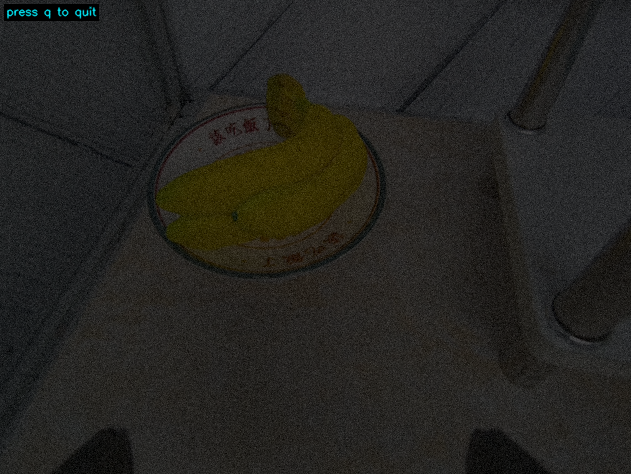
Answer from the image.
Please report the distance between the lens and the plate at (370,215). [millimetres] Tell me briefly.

About 284 millimetres from the camera.

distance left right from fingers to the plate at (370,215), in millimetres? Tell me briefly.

That's 64 millimetres right.

